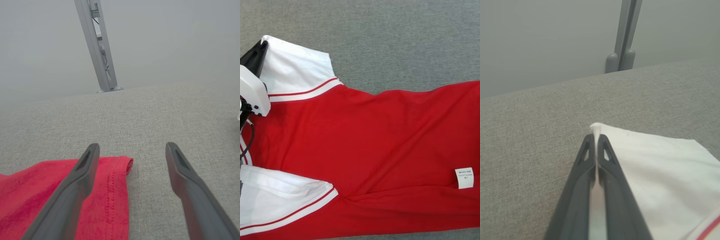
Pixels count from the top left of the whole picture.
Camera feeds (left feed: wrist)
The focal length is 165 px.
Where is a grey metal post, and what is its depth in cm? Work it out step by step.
Position in the image: (95, 46)
Edge pixels: (87, 47), (108, 42)
Size in the image = sqrt((108 - 87)^2 + (47 - 42)^2) = 22 px
True size: about 7.2 cm
Depth = focal length * true size / size in the image = 165 * 7.2 / 22 = 54.0 cm
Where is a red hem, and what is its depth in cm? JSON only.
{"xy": [114, 186], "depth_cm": 13.9}
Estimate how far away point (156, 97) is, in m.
0.29
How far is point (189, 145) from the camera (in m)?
0.19
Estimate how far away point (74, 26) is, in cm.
51.0
